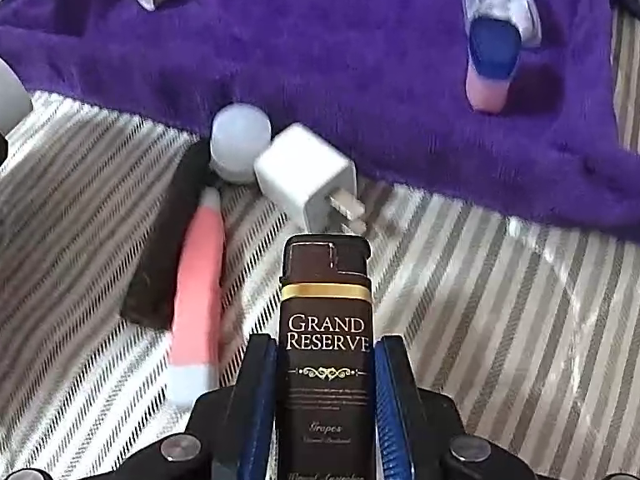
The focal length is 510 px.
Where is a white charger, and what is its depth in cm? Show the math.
Location: (303, 174)
Edges: (272, 143), (364, 232)
Apparent span = sqrt((364 - 272)**2 + (232 - 143)**2) = 128 px
True span ~ 4.7 cm
Distance from the camera = focal length * true span / apparent span = 510 * 4.7 / 128 = 18.7 cm
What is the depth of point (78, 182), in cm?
22.0
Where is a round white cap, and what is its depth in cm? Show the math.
Location: (242, 132)
Edges: (241, 104), (241, 183)
Apparent span = 183 - 104 = 79 px
True span ~ 3.0 cm
Distance from the camera = focal length * true span / apparent span = 510 * 3.0 / 79 = 19.4 cm
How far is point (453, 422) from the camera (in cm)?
8.5
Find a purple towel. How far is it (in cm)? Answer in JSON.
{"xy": [336, 27], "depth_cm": 26.0}
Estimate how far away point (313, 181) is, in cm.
17.6
